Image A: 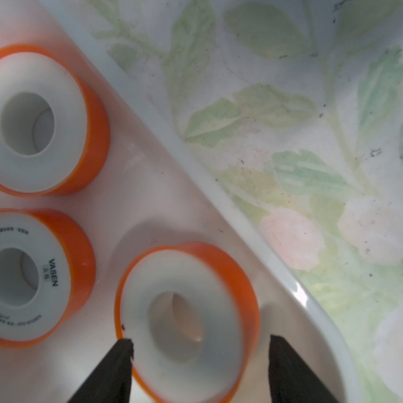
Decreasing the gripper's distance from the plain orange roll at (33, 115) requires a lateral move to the left.
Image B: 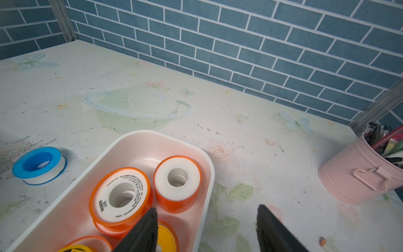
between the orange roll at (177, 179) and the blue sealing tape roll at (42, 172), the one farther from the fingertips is the blue sealing tape roll.
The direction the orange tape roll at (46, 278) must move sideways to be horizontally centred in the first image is right.
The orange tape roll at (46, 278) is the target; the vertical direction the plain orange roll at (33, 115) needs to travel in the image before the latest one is down.
